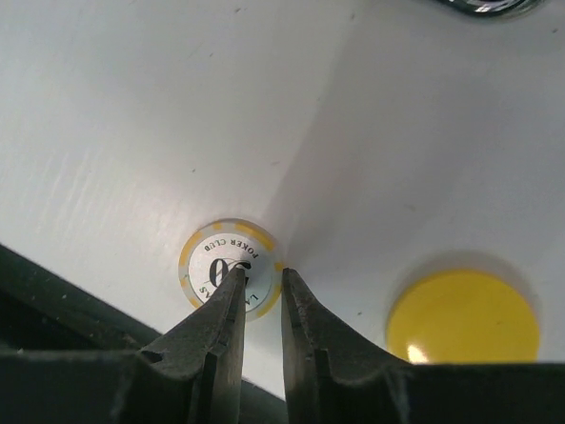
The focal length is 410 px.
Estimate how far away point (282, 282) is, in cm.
14.2
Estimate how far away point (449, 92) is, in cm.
12.9
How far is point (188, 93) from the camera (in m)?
0.143
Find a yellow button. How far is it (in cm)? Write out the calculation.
Position in the image: (462, 321)
Edges: (390, 316), (534, 316)
Size in the image = 534 - 390 = 144 px
Physical size ~ 4.6 cm
Distance = focal length * physical size / size in the image = 410 * 4.6 / 144 = 13.1 cm
